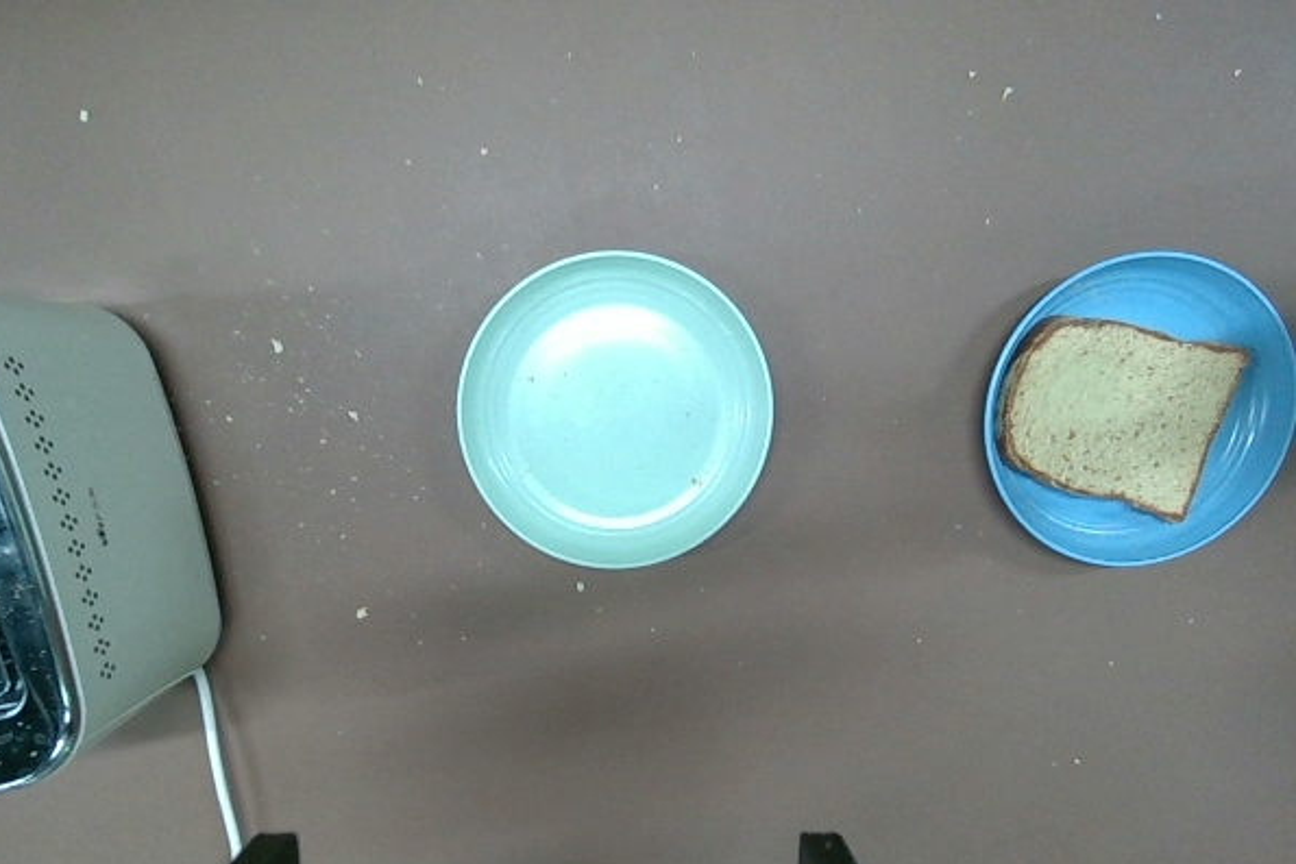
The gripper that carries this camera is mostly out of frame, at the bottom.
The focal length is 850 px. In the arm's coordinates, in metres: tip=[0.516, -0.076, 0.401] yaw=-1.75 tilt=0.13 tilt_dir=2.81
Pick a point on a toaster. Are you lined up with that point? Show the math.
Toaster: pixel (59, 588)
Going straight down, the gripper lands at: (602, 493)
Offset right in the picture ≈ -0.257 m
Offset up in the picture ≈ -0.013 m
Picture right, in the arm's axes = (cos(yaw), sin(yaw)) = (cos(-1.75), sin(-1.75)) = (-0.178, -0.984)
Picture up, in the arm's axes = (-sin(yaw), cos(yaw)) = (0.984, -0.178)
Move = offset right * picture right + offset up * picture up = -0.257 * (-0.178, -0.984) + (-0.013) * (0.984, -0.178) = (0.033, 0.255) m
Target = tip + move = (0.516, -0.076) + (0.033, 0.255) = (0.549, 0.179) m
Distance to move = sqrt(0.033^2 + 0.255^2) = 0.257 m
Lined up (within 0.02 m)? 0.257 >= 0.02, so no
